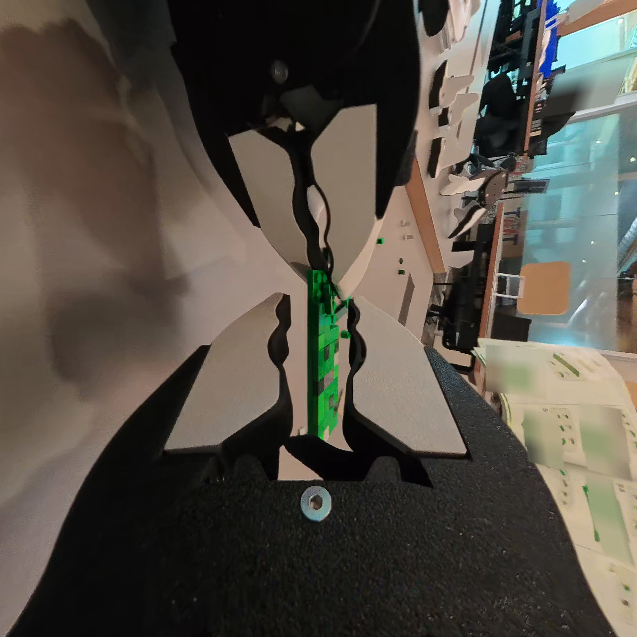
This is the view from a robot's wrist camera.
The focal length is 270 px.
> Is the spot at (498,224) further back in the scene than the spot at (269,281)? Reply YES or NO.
YES.
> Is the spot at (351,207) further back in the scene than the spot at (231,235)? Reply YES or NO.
NO.
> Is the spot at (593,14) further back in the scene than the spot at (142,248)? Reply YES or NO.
YES.
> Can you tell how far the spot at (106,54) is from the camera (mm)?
128
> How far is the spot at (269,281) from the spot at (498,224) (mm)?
2095
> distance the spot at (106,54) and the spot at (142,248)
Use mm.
90
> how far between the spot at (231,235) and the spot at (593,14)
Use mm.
5626
